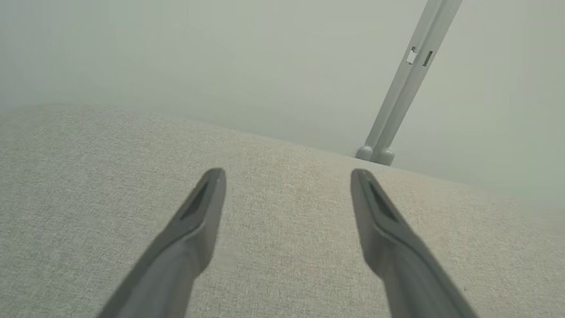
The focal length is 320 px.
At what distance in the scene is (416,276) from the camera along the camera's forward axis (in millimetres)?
72

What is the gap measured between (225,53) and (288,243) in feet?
1.644

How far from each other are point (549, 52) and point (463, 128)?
23.6 centimetres

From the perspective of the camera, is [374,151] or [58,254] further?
[374,151]

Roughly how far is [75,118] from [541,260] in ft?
1.876

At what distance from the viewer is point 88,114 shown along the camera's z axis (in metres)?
0.370

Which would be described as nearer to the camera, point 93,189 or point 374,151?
point 93,189

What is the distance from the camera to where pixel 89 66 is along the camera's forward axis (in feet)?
2.162

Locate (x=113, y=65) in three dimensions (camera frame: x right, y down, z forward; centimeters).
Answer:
(-36.0, -19.9, 66.0)

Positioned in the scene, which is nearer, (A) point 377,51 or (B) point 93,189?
(B) point 93,189

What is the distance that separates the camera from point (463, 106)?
750 millimetres

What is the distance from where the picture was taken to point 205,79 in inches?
27.08

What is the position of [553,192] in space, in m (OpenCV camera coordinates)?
(0.781, 0.098, 0.887)

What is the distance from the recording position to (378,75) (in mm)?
701

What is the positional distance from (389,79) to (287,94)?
0.229 m

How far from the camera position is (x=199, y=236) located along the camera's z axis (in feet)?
0.276

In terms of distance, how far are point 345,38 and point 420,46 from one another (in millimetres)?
163

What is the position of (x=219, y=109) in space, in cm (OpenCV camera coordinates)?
(-14.4, -11.4, 72.5)

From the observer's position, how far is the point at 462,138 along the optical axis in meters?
0.795

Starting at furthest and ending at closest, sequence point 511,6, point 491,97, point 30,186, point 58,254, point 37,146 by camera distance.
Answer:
point 491,97
point 511,6
point 37,146
point 30,186
point 58,254

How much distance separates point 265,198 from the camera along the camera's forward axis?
1.035ft

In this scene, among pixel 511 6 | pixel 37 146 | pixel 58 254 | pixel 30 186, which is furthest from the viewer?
pixel 511 6

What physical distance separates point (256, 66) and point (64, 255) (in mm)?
545
